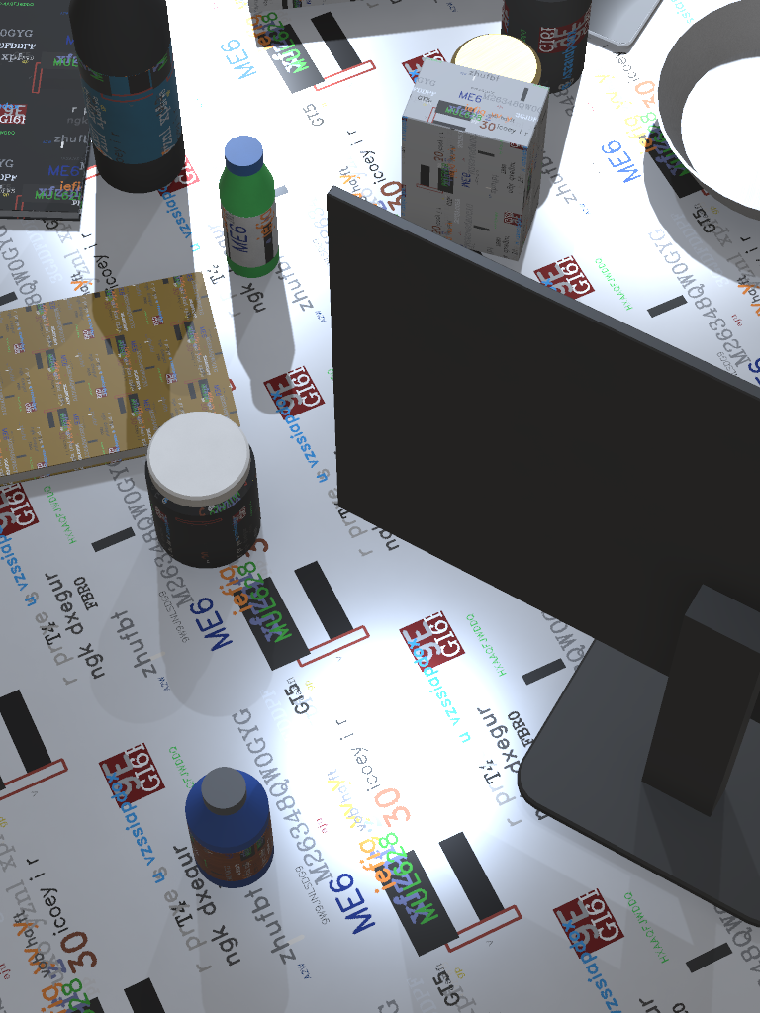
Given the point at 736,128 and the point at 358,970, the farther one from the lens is the point at 736,128.
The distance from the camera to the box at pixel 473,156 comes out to 6 feet.
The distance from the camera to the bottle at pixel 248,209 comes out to 6 feet.
